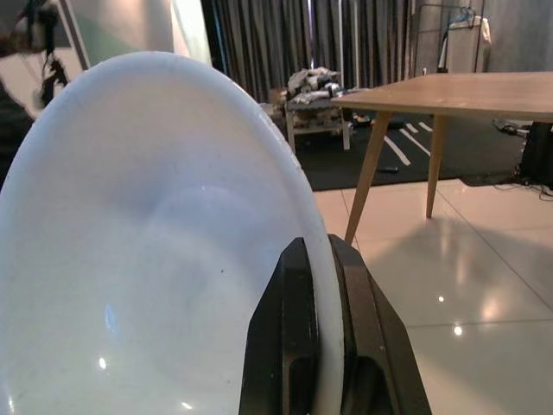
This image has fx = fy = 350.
I need to know if the point at column 320, row 234 is closer than 36 mm to the camera.
no
What's the range from the camera to the point at column 340, row 399 in mm? Tell me briefly.
Estimated at 66 mm.
Can you tell how far the point at column 142, row 249 is from the camera in mm? Answer in a sentence.
It's roughly 138 mm from the lens.
Farther one, the point at column 74, row 120 or the point at column 98, row 277? Answer in a sentence.
The point at column 98, row 277 is farther.
